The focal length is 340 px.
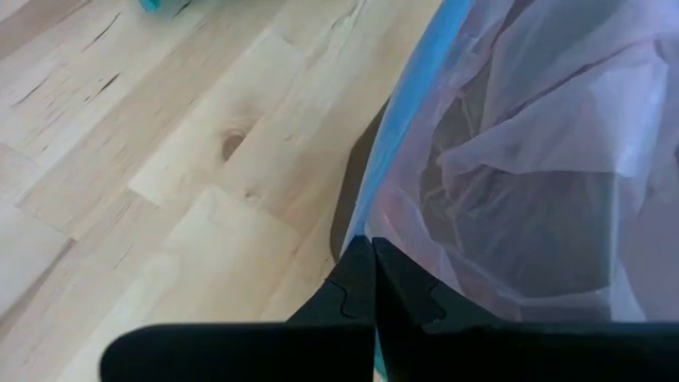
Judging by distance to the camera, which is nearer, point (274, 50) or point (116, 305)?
point (116, 305)

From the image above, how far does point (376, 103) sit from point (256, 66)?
115mm

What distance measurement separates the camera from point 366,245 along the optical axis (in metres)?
0.10

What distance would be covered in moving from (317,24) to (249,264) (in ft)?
0.75

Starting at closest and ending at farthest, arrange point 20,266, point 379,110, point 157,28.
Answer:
point 20,266 < point 157,28 < point 379,110

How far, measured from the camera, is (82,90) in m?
0.24

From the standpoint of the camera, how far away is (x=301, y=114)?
0.30 metres

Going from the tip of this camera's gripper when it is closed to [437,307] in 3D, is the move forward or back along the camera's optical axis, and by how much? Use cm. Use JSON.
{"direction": "back", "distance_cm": 4.7}

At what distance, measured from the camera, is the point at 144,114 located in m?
0.26

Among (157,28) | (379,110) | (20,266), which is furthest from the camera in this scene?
(379,110)

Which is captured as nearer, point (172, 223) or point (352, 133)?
point (172, 223)

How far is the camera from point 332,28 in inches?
13.03

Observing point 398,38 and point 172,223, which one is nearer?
point 172,223

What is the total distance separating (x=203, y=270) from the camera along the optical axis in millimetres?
250

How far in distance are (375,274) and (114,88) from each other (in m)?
0.27

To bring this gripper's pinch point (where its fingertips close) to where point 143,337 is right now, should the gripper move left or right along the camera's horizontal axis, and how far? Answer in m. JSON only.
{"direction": "left", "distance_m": 0.030}

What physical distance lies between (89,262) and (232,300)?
0.319 ft

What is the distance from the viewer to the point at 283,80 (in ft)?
0.99

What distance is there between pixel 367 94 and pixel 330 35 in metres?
0.07

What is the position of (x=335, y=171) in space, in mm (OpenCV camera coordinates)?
(-6, -20, 303)

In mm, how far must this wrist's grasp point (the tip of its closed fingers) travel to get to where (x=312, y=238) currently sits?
179

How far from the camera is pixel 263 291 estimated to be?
0.26 metres

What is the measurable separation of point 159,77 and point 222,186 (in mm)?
97

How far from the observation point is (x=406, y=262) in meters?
0.08

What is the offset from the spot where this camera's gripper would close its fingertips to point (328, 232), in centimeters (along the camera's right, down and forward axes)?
(-2.2, 1.4, 18.0)

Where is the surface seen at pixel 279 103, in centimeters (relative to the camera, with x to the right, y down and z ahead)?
(-5.4, -7.8, 29.7)

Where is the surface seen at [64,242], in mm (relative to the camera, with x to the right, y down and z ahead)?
(-183, 32, 224)
